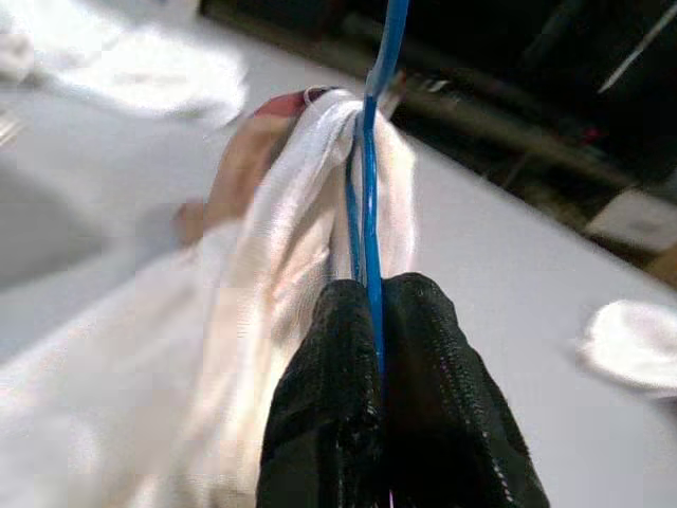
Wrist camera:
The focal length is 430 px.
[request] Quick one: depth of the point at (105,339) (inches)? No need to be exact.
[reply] 8
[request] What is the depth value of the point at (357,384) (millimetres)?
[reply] 60
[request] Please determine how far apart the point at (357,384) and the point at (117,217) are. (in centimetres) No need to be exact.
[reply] 24
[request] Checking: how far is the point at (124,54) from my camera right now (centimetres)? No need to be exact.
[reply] 38
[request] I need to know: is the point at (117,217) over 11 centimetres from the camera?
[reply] Yes
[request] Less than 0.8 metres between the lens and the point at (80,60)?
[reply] Yes
